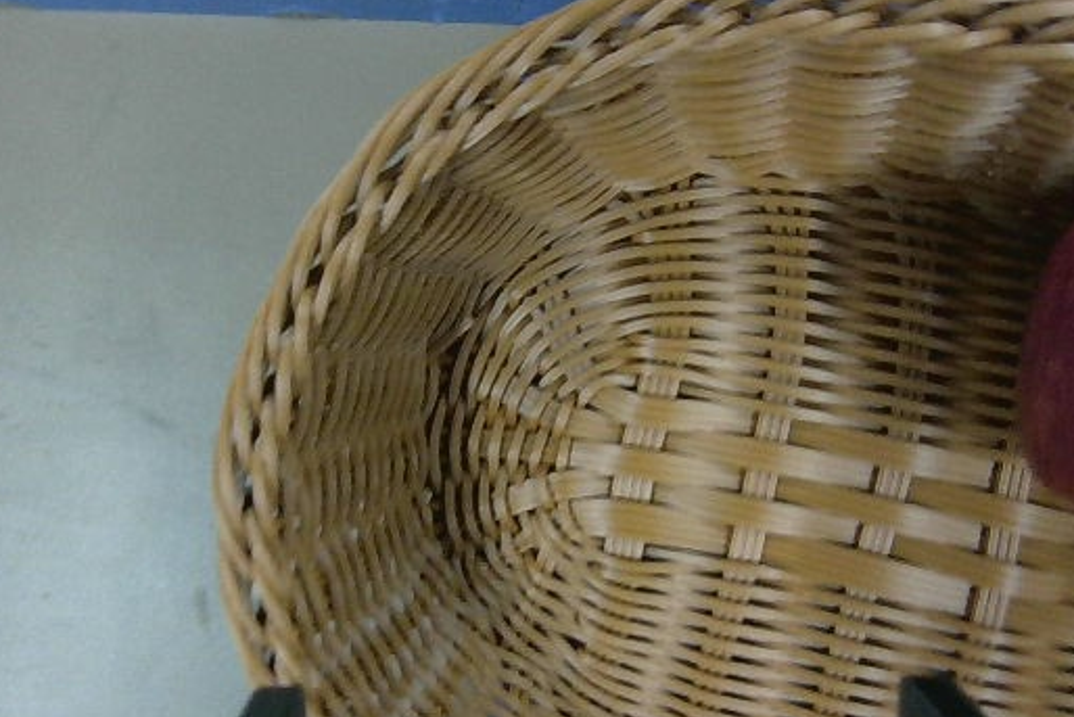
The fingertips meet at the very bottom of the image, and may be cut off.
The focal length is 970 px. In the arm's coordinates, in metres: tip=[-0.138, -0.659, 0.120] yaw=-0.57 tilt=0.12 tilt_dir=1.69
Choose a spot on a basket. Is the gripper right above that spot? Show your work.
Basket: at (625, 467)
Spot straight below the gripper: (600, 555)
Gap right in the image ~ 0.008 m
Gap up in the image ~ 0.024 m
Image right, in the arm's axes = (cos(yaw), sin(yaw)) = (cos(-0.57), sin(-0.57)) = (0.842, -0.540)
Image up, in the arm's axes = (-sin(yaw), cos(yaw)) = (0.540, 0.842)
Move = gap right * image right + gap up * image up = 0.008 * (0.842, -0.540) + 0.024 * (0.540, 0.842) = (0.020, 0.016) m
Goal = tip + move = (-0.138, -0.659) + (0.020, 0.016) = (-0.118, -0.643) m
Distance to move = sqrt(0.020**2 + 0.016**2) = 0.026 m
Lined up (within 0.02 m)? 0.026 >= 0.02, so no
